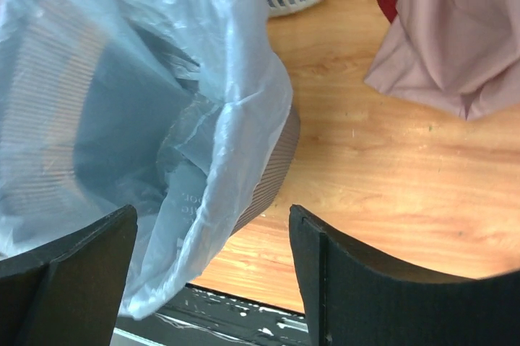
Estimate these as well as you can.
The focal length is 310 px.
In photo terms, if a rope tied to the trash bin at (x=134, y=109) is pulled leftwards, does the trash bin at (x=134, y=109) move away from the centre or toward the centre?
away from the centre
If the arm reached for the image centre instead of the trash bin at (x=134, y=109), which way would it need to shift to reach the trash bin at (x=134, y=109), left or right?
left
